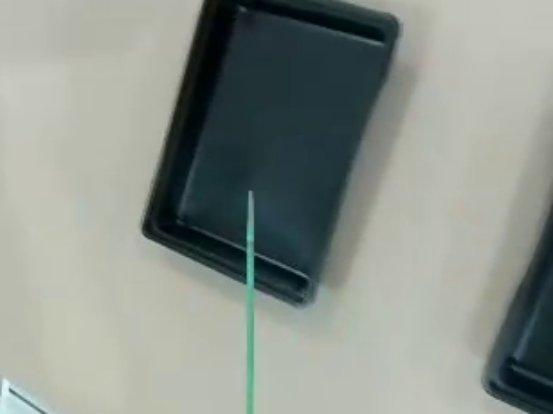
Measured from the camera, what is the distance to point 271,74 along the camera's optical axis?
1.429 ft

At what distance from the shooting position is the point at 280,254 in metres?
0.43

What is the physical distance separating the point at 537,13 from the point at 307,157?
17.5 cm

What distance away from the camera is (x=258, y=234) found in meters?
0.44

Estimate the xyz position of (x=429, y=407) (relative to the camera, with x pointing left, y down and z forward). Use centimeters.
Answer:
(-9.9, 12.6, 39.3)

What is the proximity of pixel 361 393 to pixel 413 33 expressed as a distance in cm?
23.5

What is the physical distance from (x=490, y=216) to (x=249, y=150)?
0.546 ft

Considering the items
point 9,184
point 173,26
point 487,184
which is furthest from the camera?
point 9,184

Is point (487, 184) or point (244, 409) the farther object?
point (244, 409)

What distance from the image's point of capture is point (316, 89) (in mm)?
422

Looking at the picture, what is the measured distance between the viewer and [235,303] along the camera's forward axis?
0.45m

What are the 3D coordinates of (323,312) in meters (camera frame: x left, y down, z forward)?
(-0.031, 0.069, 0.424)

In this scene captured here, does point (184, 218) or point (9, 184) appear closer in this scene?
point (184, 218)

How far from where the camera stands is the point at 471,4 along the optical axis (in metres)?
0.38

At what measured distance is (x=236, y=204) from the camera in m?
0.45

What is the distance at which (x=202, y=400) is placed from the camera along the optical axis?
1.517 ft

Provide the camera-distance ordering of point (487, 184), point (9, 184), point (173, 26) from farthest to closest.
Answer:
point (9, 184), point (173, 26), point (487, 184)

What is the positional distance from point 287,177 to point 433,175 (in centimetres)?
9.6

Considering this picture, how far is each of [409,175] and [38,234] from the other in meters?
0.32

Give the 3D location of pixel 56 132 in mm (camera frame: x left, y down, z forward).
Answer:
(182, -66, 520)

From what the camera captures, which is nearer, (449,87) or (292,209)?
(449,87)

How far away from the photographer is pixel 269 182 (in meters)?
0.44

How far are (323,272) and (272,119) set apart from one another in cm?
10.8
